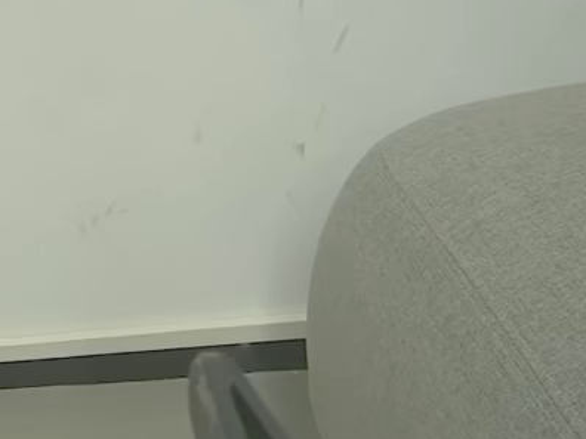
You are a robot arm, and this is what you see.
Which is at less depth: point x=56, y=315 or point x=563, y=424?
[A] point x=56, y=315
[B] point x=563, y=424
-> B
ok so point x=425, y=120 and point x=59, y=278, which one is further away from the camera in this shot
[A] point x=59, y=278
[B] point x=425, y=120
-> A
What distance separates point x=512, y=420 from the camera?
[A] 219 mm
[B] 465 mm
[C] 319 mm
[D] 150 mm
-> C
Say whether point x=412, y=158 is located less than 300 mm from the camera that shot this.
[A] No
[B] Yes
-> A
